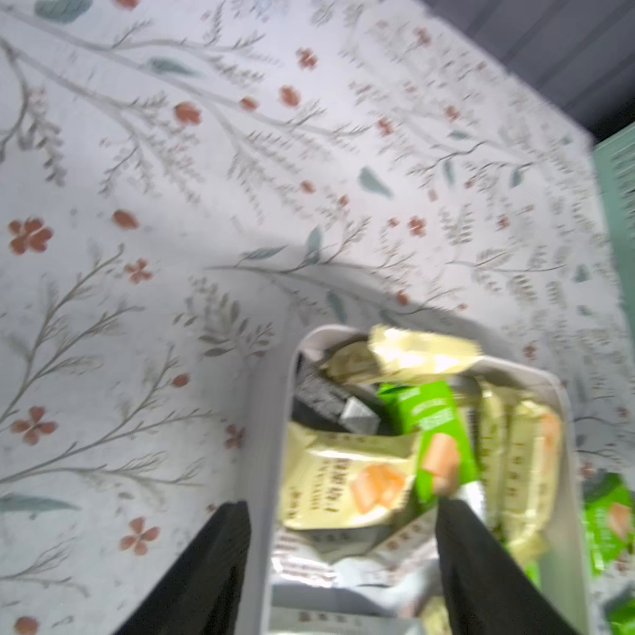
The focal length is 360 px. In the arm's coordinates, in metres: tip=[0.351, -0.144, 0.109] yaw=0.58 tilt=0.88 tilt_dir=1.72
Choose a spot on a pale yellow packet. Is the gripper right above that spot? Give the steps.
Pale yellow packet: at (351, 474)
Where the gripper would land: (283, 495)
Gap right in the picture ≈ 0.040 m
Gap up in the picture ≈ 0.004 m
Picture right, in the arm's axes = (cos(yaw), sin(yaw)) = (cos(0.58), sin(0.58)) = (0.836, 0.548)
Picture up, in the arm's axes = (-sin(yaw), cos(yaw)) = (-0.548, 0.836)
Move = gap right * picture right + gap up * picture up = 0.040 * (0.836, 0.548) + 0.004 * (-0.548, 0.836) = (0.031, 0.025) m
New position = tip + move = (0.351, -0.144) + (0.031, 0.025) = (0.382, -0.119) m
Distance to move = sqrt(0.031^2 + 0.025^2) = 0.040 m
Lined up (within 0.02 m)? 0.040 >= 0.02, so no
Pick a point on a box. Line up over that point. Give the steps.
Box: at (566, 561)
Where the gripper would land: (283, 495)
Gap right in the picture ≈ 0.171 m
Gap up in the picture ≈ -0.042 m
Picture right, in the arm's axes = (cos(yaw), sin(yaw)) = (cos(0.58), sin(0.58)) = (0.836, 0.548)
Picture up, in the arm's axes = (-sin(yaw), cos(yaw)) = (-0.548, 0.836)
Move = gap right * picture right + gap up * picture up = 0.171 * (0.836, 0.548) + (-0.042) * (-0.548, 0.836) = (0.166, 0.059) m
New position = tip + move = (0.351, -0.144) + (0.166, 0.059) = (0.517, -0.085) m
Distance to move = sqrt(0.166^2 + 0.059^2) = 0.176 m
Lined up before the move (within 0.02 m)? 0.176 >= 0.02, so no
